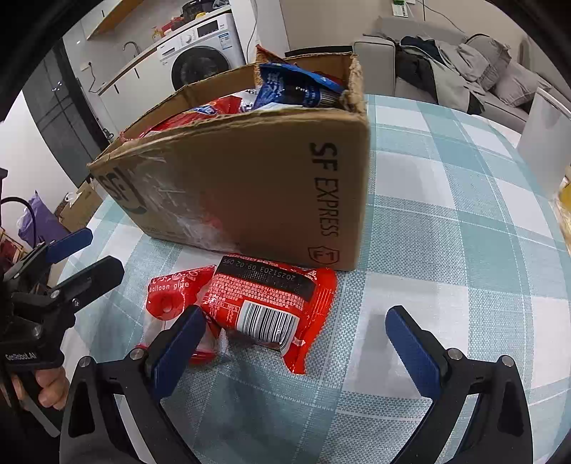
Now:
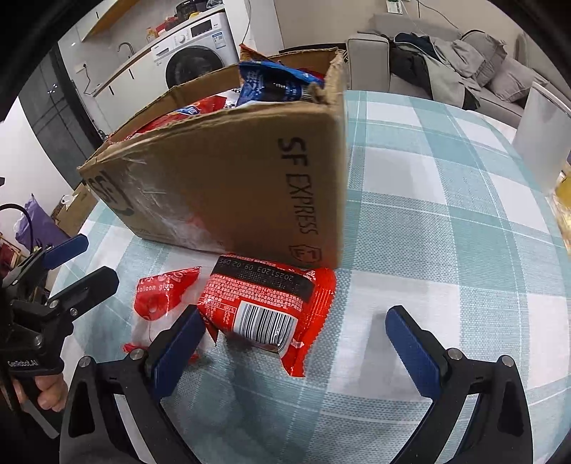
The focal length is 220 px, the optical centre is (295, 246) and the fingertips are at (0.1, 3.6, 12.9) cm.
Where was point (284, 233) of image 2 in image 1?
[305, 235]
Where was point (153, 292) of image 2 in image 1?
[167, 291]
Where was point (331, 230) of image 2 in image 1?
[352, 233]
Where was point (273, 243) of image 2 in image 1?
[291, 245]
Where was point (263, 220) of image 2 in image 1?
[285, 222]
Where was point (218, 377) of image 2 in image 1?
[230, 376]
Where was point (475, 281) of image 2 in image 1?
[482, 283]
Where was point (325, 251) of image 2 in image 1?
[343, 253]
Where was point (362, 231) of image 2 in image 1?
[375, 233]
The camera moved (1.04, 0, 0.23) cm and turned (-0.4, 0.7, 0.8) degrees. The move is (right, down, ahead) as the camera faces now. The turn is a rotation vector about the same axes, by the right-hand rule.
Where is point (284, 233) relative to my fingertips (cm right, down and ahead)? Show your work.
In image 1: (305, 235)
Lens distortion: small
Without the rotation = (305, 235) rotated by (0.4, -0.7, -0.8) degrees = (302, 233)
Disparity in x = 302 - 284 = 18 px
Pixels from centre = 302 - 295 = 7 px
Depth = (focal length * move right - pixels from centre * move ahead) / disparity = (220 * 1.04 - 7 * 0.23) / 18 = (228.8 - 1.61) / 18 = 227.19 / 18 = 12.6 cm
Right of the camera = (x - centre x) * depth / focal length = (284 - 295) * 12.6 / 220 = -0.6 cm
Down from the camera = (y - centre y) * depth / focal length = (233 - 246) * 12.6 / 220 = -0.7 cm
Offset = (right, down, depth) - fingertips = (-0.6, -0.7, 12.6) - (0.1, 3.6, 12.9) = (-0.7, -4.3, -0.3) cm
If I closed now, would that point be between the fingertips? no
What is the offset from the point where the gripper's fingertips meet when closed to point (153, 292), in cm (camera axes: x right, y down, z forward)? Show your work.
In image 1: (167, 291)
Lens distortion: too large to triangulate
Depth ≈ 13.9 cm
Right of the camera ≈ -10.8 cm
Down from the camera ≈ 3.5 cm
Offset = (right, down, depth) - fingertips = (-10.8, 3.5, 13.9) - (0.1, 3.6, 12.9) = (-10.9, -0.1, 1.0) cm
If I closed now, would that point be between the fingertips? no
